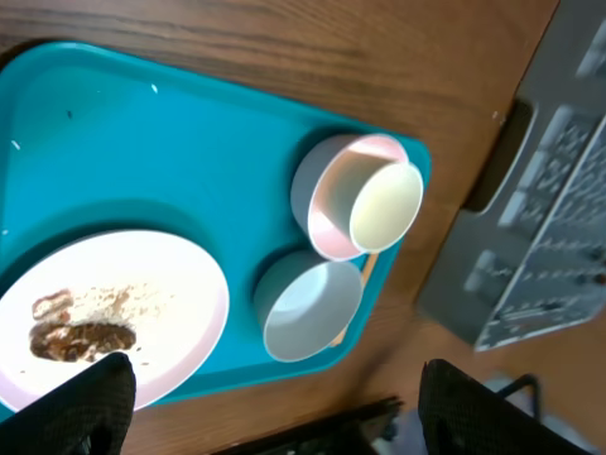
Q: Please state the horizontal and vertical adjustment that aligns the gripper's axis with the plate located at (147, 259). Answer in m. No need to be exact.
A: Left: 0.10 meters; down: 0.09 meters.
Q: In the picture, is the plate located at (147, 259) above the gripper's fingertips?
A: Yes.
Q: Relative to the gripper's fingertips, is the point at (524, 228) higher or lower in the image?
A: Higher.
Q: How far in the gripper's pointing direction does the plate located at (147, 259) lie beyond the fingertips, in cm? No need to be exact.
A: 21 centimeters.
